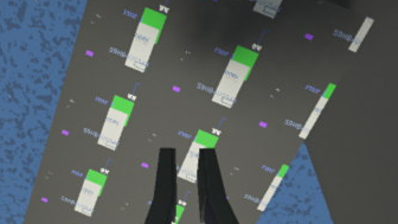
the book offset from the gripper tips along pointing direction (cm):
6
